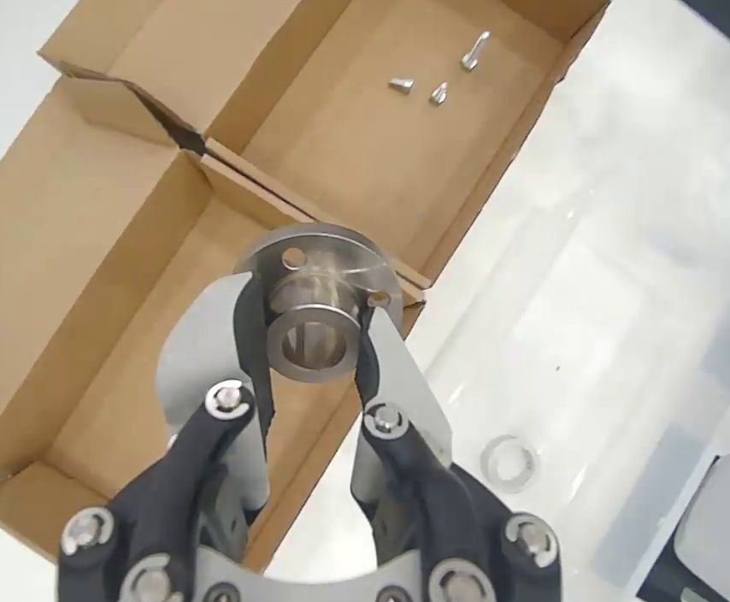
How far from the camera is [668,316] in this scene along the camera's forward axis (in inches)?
17.14

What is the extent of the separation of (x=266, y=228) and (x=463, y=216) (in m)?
0.176

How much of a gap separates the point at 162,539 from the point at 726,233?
0.580 metres

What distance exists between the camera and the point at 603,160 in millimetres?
439

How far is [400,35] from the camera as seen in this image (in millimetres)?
414

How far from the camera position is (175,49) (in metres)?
0.367

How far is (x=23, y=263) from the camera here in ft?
1.076

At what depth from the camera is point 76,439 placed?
32.6 cm

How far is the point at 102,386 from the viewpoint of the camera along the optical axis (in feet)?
1.098

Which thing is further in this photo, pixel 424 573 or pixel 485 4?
pixel 485 4

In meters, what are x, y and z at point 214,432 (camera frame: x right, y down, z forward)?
(-0.030, 0.027, 0.078)

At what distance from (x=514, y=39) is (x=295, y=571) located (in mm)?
553

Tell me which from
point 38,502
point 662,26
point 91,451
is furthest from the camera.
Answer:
point 662,26

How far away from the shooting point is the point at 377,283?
0.128 metres

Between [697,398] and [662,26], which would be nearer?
[697,398]

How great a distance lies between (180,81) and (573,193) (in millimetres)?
383

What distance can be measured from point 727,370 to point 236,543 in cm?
49.6

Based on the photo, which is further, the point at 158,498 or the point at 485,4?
the point at 485,4

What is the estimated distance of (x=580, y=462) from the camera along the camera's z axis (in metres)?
0.405

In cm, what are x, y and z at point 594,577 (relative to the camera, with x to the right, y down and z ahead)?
(21.5, 25.7, 38.5)

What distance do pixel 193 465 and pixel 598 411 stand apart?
43.2 cm

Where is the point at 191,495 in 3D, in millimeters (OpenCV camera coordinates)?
(-31, 35, 68)

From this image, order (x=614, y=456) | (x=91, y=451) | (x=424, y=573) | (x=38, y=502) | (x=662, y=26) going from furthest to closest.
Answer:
1. (x=662, y=26)
2. (x=614, y=456)
3. (x=91, y=451)
4. (x=38, y=502)
5. (x=424, y=573)
